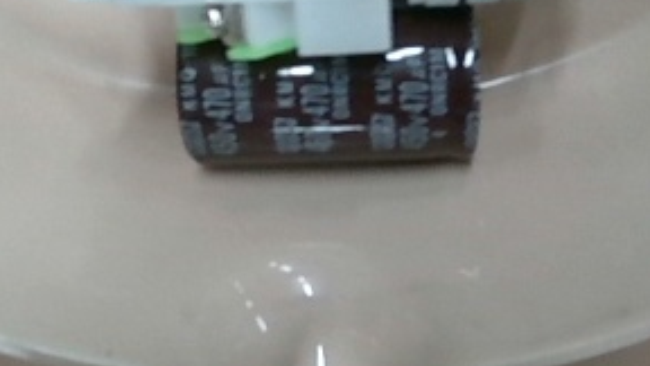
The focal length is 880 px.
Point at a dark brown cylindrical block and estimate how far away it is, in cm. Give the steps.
Location: (398, 105)
Edges: (176, 94), (476, 83)
Span in the image = √((476 - 176)² + (94 - 83)²) = 300 px
Real span ≈ 5.2 cm
Depth = focal length · real span / span in the image = 880 · 5.2 / 300 = 15.3 cm
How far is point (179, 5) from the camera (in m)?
0.152
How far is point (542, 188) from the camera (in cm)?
15.4
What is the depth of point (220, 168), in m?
0.163
